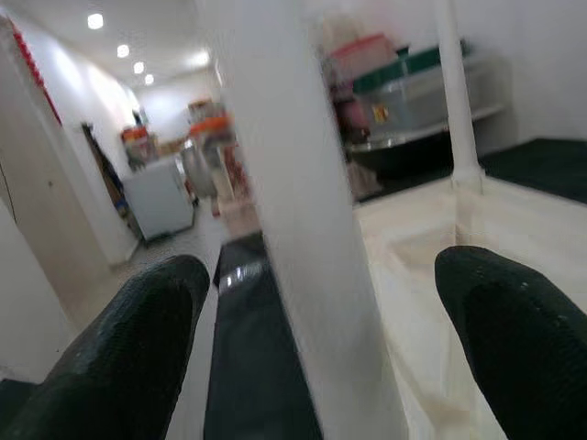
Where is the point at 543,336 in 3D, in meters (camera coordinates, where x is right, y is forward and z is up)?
(0.041, 0.065, -0.020)

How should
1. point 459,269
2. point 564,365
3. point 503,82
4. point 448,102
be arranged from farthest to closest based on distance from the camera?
point 503,82
point 448,102
point 459,269
point 564,365

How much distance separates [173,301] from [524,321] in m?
0.069

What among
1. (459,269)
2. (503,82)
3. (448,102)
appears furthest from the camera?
(503,82)

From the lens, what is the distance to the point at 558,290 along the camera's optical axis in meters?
0.070

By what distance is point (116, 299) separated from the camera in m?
0.077

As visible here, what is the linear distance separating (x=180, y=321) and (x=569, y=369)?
2.86 inches

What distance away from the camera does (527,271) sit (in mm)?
75

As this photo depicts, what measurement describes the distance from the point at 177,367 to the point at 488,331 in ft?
0.214

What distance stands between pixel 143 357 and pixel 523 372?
70 mm

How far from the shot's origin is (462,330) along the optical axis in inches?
3.46

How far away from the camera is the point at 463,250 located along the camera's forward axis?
0.310 ft

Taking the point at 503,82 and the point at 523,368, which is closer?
the point at 523,368

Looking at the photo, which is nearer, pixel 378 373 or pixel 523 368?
pixel 523 368

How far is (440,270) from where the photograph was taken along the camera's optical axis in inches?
3.90

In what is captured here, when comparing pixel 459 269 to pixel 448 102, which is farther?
pixel 448 102

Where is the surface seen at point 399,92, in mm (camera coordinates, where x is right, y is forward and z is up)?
(243, 962, 332)

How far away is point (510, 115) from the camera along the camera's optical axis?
0.981 metres

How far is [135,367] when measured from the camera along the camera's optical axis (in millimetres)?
66

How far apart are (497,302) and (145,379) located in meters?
0.069

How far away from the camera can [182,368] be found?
83 millimetres

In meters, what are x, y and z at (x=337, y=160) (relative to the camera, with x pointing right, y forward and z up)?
(0.010, 0.115, 0.019)
